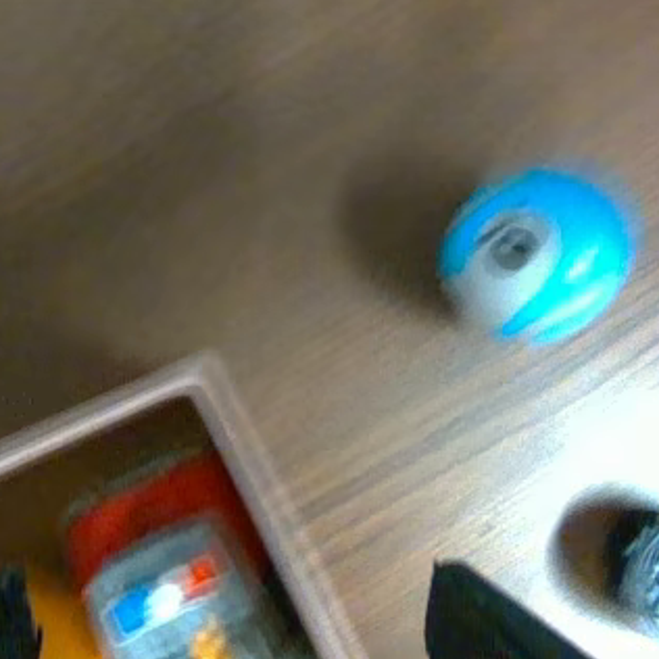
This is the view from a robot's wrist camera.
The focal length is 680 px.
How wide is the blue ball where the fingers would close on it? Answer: 57 mm
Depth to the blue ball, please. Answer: 210 mm
